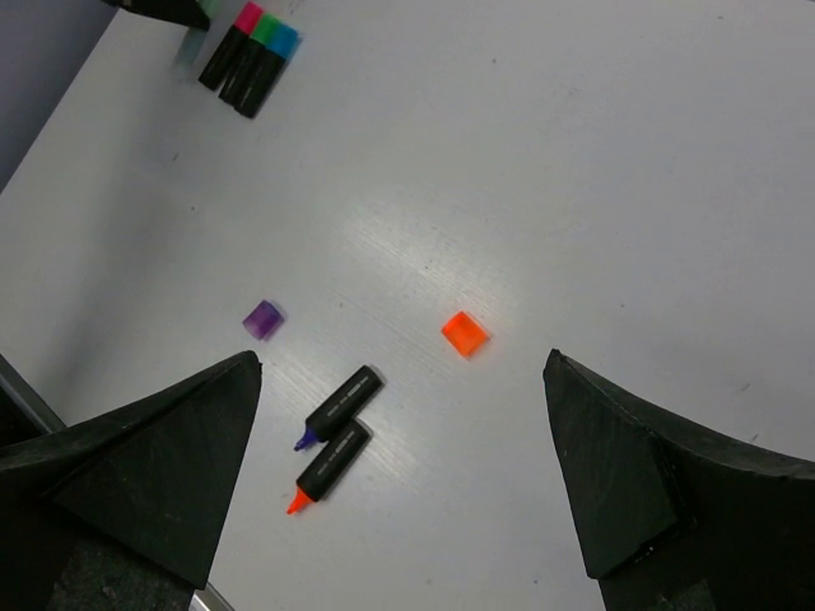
**To centre the purple cap at [264, 318], which direction would be counterproductive to pan, left or right?**
right

**If this image were shown on a transparent display and viewed from its front, is the purple cap at [264, 318] to the right or left of the orange cap at [462, 331]?**
left

